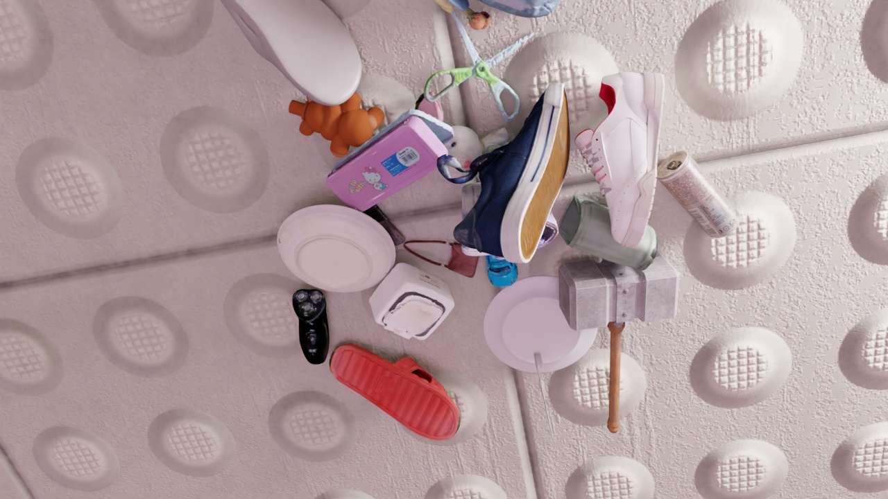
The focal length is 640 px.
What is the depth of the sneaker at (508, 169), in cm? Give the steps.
Opposite edges: (553, 84), (489, 254)
Physical span across the view ≈ 23.4 cm
Span in the image = √((553 − 489)² + (254 − 84)²) = 182 px
Depth = focal length × physical span ÷ span in the image = 640 × 23.4 ÷ 182 = 82.3 cm
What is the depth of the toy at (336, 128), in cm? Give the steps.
Opposite edges: (289, 112), (384, 113)
Physical span across the view ≈ 13.4 cm
Span in the image = √((384 − 289)² + (113 − 112)²) = 95 px
Depth = focal length × physical span ÷ span in the image = 640 × 13.4 ÷ 95 = 90.3 cm
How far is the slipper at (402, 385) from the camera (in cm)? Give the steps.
Opposite edges: (338, 346), (458, 429)
Physical span across the view ≈ 24.9 cm
Span in the image = √((458 − 338)² + (429 − 346)²) = 146 px
Depth = focal length × physical span ÷ span in the image = 640 × 24.9 ÷ 146 = 109.2 cm
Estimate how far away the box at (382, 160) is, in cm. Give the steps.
Opposite edges: (342, 202), (447, 124)
Physical span across the view ≈ 17.7 cm
Span in the image = √((447 − 342)² + (202 − 124)²) = 131 px
Depth = focal length × physical span ÷ span in the image = 640 × 17.7 ÷ 131 = 86.5 cm
